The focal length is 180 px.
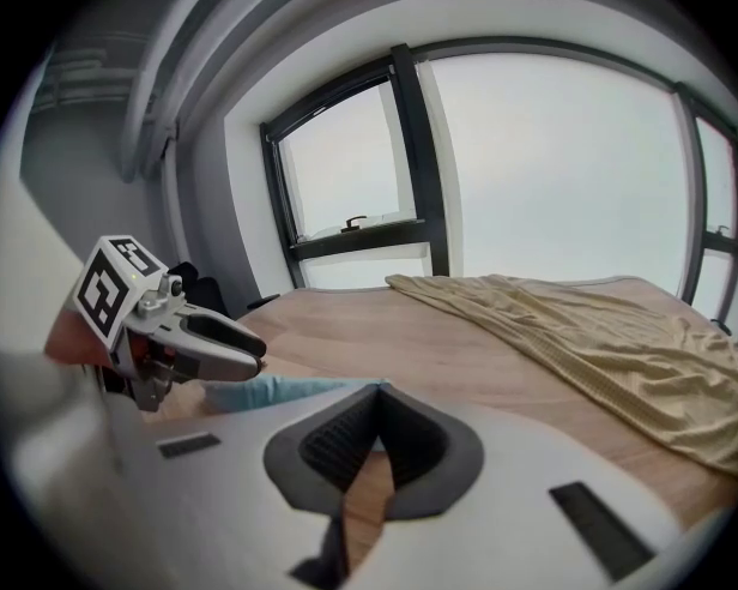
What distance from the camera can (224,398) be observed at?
0.175 meters

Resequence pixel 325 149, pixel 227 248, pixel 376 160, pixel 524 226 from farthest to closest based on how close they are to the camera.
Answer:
pixel 227 248 > pixel 325 149 > pixel 376 160 > pixel 524 226

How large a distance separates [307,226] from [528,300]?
117.3 cm

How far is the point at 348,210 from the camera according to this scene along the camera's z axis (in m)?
0.944

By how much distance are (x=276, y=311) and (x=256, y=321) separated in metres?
0.079

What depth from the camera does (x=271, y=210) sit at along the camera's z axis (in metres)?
0.996

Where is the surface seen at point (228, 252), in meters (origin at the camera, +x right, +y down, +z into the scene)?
(-0.887, -0.265, 0.964)

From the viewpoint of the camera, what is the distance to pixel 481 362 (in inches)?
8.73

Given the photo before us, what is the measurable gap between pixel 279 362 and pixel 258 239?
0.901 metres

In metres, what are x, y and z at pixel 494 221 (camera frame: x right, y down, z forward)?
(0.552, -0.327, 0.667)

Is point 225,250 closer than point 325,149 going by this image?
No

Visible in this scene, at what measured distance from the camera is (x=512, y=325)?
0.823 ft

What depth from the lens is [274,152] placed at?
35.03 inches

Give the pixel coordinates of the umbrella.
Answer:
(270, 393)

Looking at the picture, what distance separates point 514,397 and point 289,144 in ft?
4.830

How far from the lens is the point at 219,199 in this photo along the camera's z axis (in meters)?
0.827

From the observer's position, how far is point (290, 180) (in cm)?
99.3
